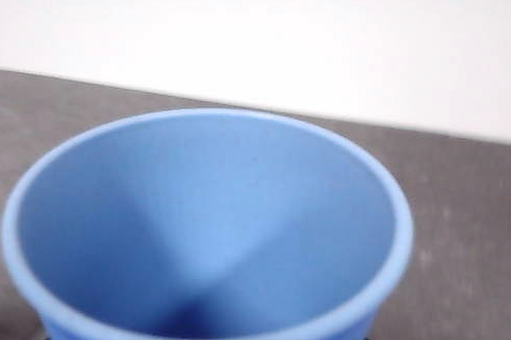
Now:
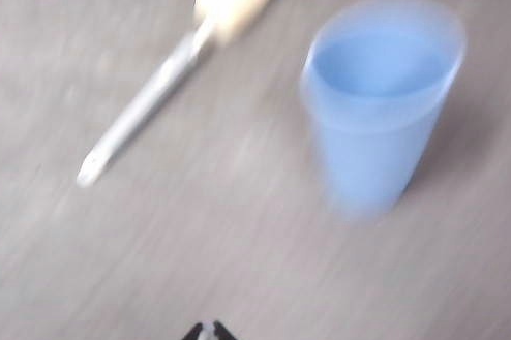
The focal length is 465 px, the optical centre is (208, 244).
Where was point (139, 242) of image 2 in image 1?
out of view
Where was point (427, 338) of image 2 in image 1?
out of view
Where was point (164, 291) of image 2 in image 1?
out of view
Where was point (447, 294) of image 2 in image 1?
out of view
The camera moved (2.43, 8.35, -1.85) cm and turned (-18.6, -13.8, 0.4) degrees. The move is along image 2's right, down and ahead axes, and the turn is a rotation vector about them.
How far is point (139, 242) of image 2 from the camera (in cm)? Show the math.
Same point in image 1: out of view, so can't triangulate
Depth by eye ≈ 37.8 cm
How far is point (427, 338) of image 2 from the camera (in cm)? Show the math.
Same point in image 1: out of view, so can't triangulate
Depth by eye ≈ 29.0 cm
